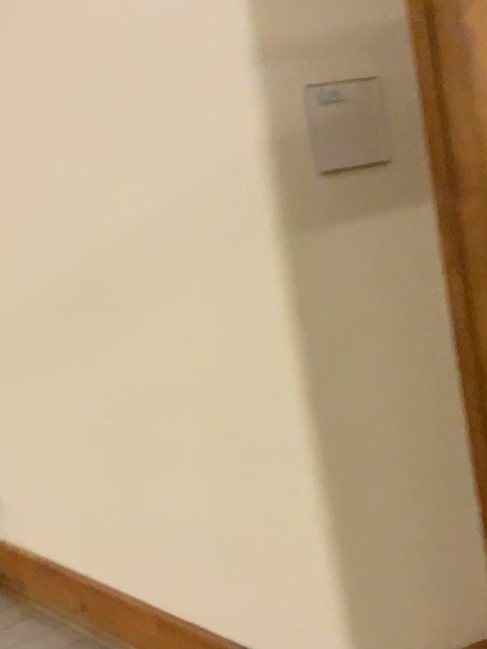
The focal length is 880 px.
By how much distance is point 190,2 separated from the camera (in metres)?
2.24

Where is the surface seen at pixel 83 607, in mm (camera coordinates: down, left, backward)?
(1114, 628, -3401)

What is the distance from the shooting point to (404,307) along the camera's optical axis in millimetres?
2313

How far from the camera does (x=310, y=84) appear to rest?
2177 millimetres

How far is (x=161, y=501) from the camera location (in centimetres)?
284

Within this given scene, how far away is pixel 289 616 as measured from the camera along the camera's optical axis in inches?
94.4

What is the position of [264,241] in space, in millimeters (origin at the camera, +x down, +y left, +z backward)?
(-206, -52, -2187)

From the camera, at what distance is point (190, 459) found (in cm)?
266

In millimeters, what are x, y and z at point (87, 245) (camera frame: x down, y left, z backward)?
(-263, 518, -2891)

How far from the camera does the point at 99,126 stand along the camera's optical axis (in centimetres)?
270

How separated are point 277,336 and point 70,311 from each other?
1104mm

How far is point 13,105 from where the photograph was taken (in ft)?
10.3

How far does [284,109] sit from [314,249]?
13.7 inches

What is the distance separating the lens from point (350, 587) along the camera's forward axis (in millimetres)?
2252

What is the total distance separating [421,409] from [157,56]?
1188mm
